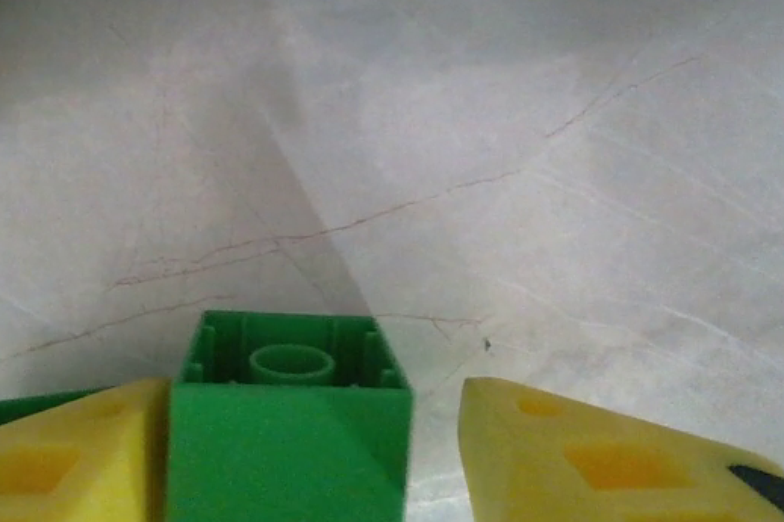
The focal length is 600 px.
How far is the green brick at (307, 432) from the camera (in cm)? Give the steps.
Physical span ≈ 3.1 cm
Edges: (170, 427), (409, 436)
Span in pixels = sqrt((409 - 170)^2 + (436 - 427)^2) = 239 px
Distance from the camera = focal length * physical span / span in pixels = 600 * 3.1 / 239 = 7.8 cm
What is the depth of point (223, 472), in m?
0.08
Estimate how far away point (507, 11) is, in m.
0.10
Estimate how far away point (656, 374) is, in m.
0.11
